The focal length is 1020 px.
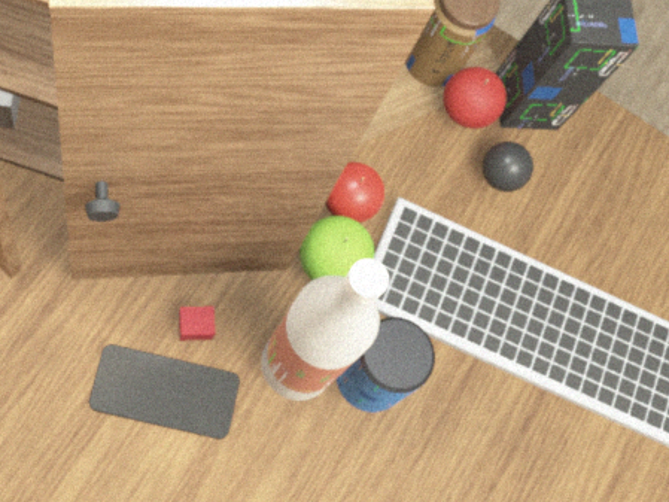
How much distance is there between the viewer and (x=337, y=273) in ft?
3.401

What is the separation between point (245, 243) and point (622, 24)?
17.24 inches

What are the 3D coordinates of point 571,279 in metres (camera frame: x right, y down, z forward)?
(0.260, 0.031, 1.143)

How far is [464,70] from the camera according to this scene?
1.154 meters

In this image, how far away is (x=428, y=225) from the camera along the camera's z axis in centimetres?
112.3

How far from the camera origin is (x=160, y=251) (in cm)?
97.7

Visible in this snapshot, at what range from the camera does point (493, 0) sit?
1085mm

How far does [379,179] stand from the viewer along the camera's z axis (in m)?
1.089

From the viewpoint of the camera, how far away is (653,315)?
45.36 inches

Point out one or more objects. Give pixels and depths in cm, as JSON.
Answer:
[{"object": "ball", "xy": [507, 167], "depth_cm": 112.8}, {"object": "can", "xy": [389, 367], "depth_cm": 96.4}]

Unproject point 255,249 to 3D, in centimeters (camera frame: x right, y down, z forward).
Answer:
(-7.8, -0.1, 100.7)

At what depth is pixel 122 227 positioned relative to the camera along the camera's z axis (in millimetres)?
902
